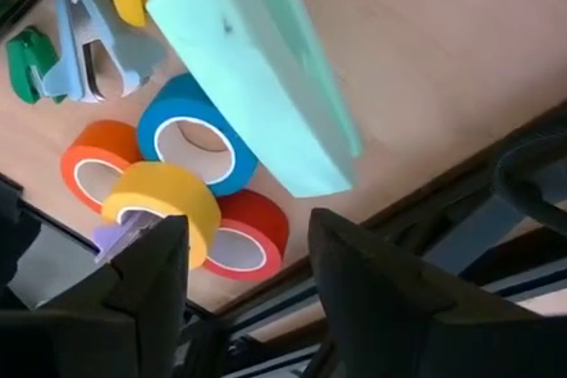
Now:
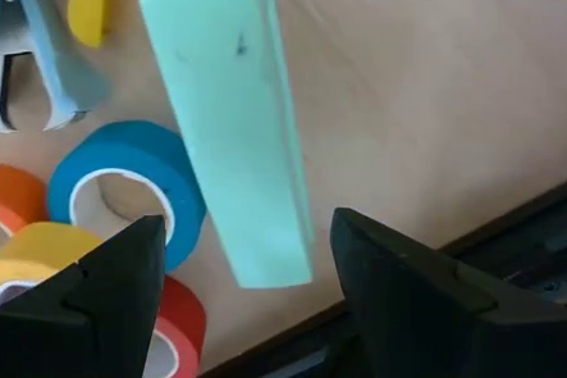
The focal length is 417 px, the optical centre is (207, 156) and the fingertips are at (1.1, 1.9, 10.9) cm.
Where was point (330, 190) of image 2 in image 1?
[368, 103]
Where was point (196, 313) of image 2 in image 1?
[274, 217]
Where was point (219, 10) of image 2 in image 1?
[202, 4]
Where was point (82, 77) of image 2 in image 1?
[138, 51]
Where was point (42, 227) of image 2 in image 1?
[141, 166]
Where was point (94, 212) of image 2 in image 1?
[175, 148]
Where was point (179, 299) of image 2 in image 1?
[257, 206]
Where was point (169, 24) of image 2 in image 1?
[172, 20]
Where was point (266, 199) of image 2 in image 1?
[288, 133]
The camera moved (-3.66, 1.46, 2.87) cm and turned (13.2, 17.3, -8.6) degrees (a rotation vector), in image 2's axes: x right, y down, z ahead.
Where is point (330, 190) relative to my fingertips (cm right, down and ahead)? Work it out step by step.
Match in image 1: (368, 103)
Lens distortion: small
Without the rotation = (368, 103) rotated by (-13.2, -17.3, 8.6) degrees = (234, 214)
Disparity in x = 234 - 330 = -96 px
Pixels from centre = 234 - 207 = 27 px
Depth = (focal length * move right - pixels from centre * move ahead) / disparity = (417 * (-3.66) - 27 * 2.87) / (-96) = (-1526.22 - 77.49) / (-96) = -1603.71 / (-96) = 16.7 cm
Right of the camera = (x - centre x) * depth / focal length = (330 - 207) * 16.7 / 417 = 4.9 cm
Down from the camera = (y - centre y) * depth / focal length = (190 - 156) * 16.7 / 417 = 1.4 cm
Offset = (right, down, depth) - fingertips = (4.9, 1.4, 16.7) - (1.1, 1.9, 10.9) = (3.8, -0.5, 5.8) cm
Would the fingertips close on that exact spot? no
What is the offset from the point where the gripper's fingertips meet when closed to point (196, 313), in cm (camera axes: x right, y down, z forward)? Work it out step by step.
Match in image 1: (274, 217)
Lens distortion: small
Without the rotation = (274, 217) rotated by (-13.2, -17.3, 8.6) degrees = (129, 321)
Disparity in x = 129 - 196 = -67 px
Pixels from centre = 129 - 207 = -78 px
Depth = (focal length * move right - pixels from centre * move ahead) / disparity = (417 * (-3.66) - (-78) * 2.87) / (-67) = (-1526.22 - (-223.86)) / (-67) = -1302.36 / (-67) = 19.4 cm
Right of the camera = (x - centre x) * depth / focal length = (196 - 207) * 19.4 / 417 = -0.5 cm
Down from the camera = (y - centre y) * depth / focal length = (313 - 156) * 19.4 / 417 = 7.3 cm
Offset = (right, down, depth) - fingertips = (-0.5, 7.3, 19.4) - (1.1, 1.9, 10.9) = (-1.6, 5.4, 8.5) cm
Would the fingertips close on that exact spot? no
